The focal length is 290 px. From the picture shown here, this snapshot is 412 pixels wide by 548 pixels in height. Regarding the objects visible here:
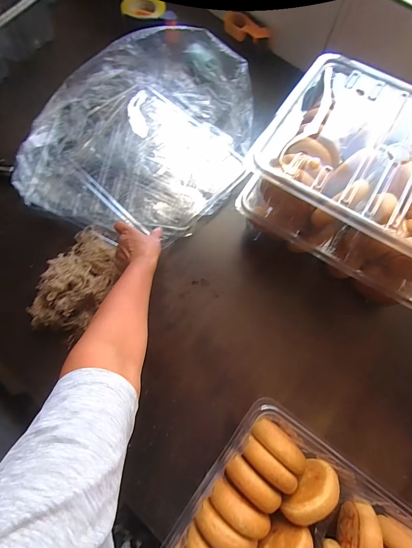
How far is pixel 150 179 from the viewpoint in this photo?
69.8 cm

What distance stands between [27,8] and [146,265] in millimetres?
863

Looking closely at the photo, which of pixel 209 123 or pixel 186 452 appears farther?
pixel 209 123

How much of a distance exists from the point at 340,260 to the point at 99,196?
0.53m

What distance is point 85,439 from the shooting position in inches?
8.41

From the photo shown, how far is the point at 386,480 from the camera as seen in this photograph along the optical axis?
525 mm

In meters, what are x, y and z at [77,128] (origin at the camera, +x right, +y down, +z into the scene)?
(-0.335, -0.381, 0.757)

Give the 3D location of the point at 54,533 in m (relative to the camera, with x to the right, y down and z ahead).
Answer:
(-0.084, 0.144, 0.160)

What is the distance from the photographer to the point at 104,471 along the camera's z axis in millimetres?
202

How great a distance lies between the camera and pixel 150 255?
1.608 feet

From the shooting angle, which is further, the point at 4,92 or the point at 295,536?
the point at 4,92

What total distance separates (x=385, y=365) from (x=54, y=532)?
63.0 cm

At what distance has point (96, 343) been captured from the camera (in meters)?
0.32

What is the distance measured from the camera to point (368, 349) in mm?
602

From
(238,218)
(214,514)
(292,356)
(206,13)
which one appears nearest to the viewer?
(214,514)

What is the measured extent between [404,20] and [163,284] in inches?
31.63

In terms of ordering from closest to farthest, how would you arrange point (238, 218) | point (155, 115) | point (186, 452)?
point (186, 452) < point (238, 218) < point (155, 115)

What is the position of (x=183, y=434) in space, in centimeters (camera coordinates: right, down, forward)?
(-4.1, 30.1, 54.0)

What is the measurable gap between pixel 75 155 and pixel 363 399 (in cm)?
83.1

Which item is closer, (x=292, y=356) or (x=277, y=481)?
(x=277, y=481)

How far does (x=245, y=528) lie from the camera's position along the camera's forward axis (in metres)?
0.41

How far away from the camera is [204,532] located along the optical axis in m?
0.41

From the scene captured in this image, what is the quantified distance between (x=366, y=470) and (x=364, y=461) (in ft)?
0.05
